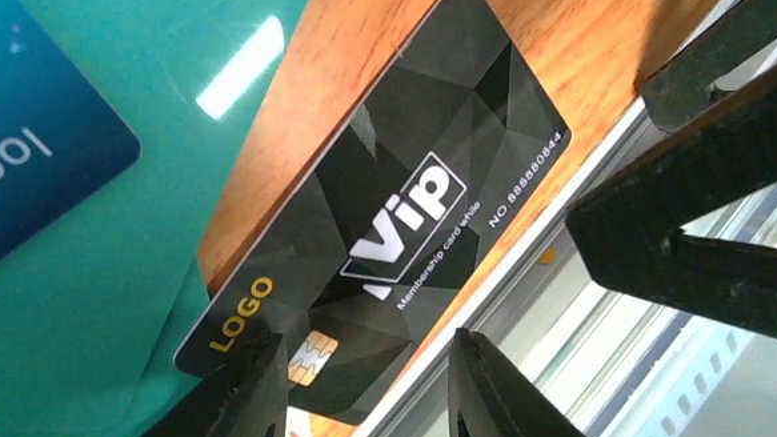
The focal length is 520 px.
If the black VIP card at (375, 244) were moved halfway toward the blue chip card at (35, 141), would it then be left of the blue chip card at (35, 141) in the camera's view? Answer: No
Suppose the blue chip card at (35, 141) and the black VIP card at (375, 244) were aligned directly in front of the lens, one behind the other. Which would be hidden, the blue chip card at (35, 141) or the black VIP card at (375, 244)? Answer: The black VIP card
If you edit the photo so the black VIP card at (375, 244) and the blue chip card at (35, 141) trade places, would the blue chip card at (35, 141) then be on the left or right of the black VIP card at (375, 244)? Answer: Right
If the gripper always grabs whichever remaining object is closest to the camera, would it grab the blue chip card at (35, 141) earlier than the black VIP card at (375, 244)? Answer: Yes
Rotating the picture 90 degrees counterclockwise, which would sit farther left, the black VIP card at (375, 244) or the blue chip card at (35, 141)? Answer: The blue chip card
